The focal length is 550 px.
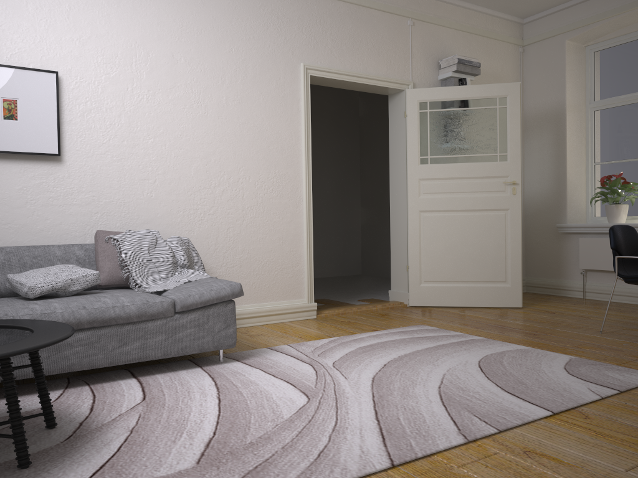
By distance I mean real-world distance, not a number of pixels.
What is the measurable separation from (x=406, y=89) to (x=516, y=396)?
12.0 ft

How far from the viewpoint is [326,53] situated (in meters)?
5.01

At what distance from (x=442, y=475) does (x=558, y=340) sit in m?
2.36

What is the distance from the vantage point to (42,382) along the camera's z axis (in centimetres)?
226

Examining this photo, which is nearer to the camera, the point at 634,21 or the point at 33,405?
the point at 33,405

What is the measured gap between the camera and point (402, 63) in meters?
5.51

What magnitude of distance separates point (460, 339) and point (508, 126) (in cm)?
239

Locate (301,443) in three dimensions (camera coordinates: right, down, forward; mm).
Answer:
(-151, 774, 2094)

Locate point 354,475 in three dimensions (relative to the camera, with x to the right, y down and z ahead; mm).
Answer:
(46, 779, 1824)

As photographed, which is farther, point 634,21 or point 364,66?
point 634,21

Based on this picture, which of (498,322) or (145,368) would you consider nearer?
(145,368)

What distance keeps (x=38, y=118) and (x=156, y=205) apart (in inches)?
38.1

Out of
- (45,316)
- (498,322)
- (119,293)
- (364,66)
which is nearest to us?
(45,316)

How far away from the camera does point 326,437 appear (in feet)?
7.04

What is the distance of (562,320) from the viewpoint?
4669 mm

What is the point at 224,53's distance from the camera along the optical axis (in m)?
4.48

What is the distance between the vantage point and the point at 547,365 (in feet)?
10.4

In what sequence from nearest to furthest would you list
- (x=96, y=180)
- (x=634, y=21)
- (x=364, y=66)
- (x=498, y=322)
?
(x=96, y=180)
(x=498, y=322)
(x=364, y=66)
(x=634, y=21)

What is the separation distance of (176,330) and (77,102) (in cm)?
190

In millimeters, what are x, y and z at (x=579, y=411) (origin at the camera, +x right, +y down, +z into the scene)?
(1052, 756, 2432)

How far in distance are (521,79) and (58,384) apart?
18.8 feet

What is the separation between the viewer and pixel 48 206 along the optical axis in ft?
12.5

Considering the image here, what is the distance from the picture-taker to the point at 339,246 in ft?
30.0
